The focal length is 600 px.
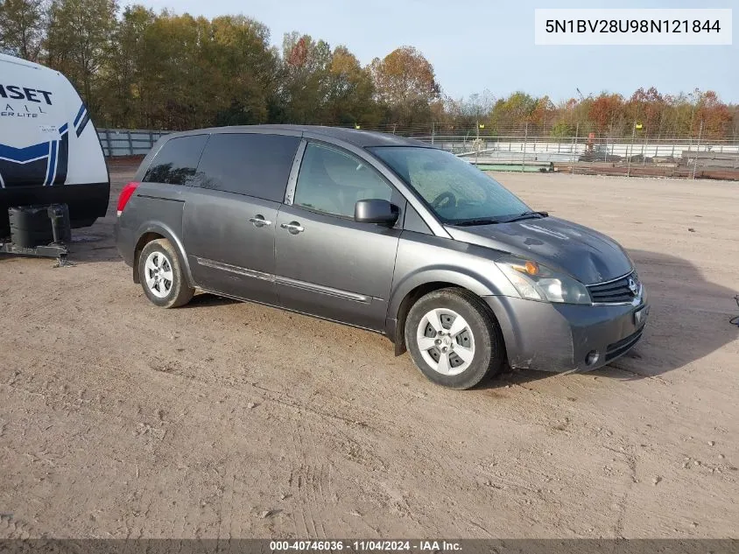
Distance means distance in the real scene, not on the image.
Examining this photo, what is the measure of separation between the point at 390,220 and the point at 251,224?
1.35 m

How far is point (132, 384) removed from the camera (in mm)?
4193

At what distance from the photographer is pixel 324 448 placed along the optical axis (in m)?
3.41

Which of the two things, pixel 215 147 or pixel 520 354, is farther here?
pixel 215 147

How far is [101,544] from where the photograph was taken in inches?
102

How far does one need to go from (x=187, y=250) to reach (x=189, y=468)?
280cm

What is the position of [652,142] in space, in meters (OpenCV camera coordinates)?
(20.26, -9.64, 42.67)

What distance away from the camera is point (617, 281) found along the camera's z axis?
13.9ft

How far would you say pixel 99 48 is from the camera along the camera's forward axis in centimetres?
4001

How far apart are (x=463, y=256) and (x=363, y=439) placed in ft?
4.64

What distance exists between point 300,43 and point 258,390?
71.9 metres

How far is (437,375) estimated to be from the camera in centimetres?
423

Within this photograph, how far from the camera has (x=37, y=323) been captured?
550 centimetres

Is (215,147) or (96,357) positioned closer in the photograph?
(96,357)

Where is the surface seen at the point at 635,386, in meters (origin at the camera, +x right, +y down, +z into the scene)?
(1.92, 0.79, 4.30)

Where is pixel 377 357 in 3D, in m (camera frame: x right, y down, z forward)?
(0.07, 0.65, 4.82)

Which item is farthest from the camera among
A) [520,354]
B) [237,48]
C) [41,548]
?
[237,48]

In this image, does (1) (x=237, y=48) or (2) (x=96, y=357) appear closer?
(2) (x=96, y=357)

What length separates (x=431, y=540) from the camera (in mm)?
2666

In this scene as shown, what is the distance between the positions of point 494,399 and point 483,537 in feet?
4.81

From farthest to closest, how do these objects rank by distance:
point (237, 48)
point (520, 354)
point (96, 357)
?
point (237, 48)
point (96, 357)
point (520, 354)

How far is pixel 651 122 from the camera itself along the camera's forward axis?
186 ft

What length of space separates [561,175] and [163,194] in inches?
1045
